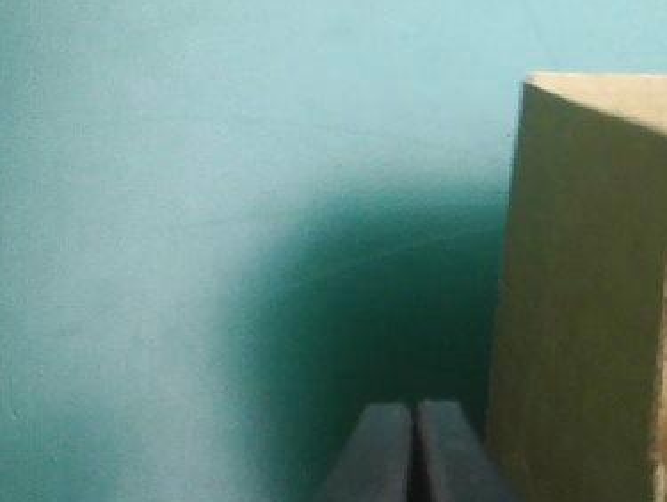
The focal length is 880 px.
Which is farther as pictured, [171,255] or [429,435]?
[171,255]

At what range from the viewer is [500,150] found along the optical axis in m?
0.31

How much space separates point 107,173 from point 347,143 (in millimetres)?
76

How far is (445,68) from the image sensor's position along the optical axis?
30.7 centimetres

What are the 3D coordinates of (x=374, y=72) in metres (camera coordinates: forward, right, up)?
(0.296, 0.014, 0.061)

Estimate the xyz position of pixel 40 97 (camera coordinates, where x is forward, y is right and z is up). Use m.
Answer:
(0.256, -0.082, 0.043)

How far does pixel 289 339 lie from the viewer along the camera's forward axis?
0.886ft

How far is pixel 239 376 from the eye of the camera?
0.26 meters

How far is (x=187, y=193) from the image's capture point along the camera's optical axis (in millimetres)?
266

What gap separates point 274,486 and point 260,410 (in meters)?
0.02

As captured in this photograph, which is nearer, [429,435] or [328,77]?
[429,435]

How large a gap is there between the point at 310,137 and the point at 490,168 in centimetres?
6.7

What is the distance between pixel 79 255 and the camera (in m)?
0.25

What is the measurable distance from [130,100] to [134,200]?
3.0 cm

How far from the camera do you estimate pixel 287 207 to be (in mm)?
277

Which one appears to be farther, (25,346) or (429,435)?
(25,346)

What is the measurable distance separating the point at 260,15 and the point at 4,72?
0.08m

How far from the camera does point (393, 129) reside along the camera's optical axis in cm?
29.6

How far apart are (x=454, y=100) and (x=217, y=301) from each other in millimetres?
111

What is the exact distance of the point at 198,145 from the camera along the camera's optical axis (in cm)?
27.0

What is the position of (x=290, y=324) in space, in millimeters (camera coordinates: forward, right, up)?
(271, -13, -23)
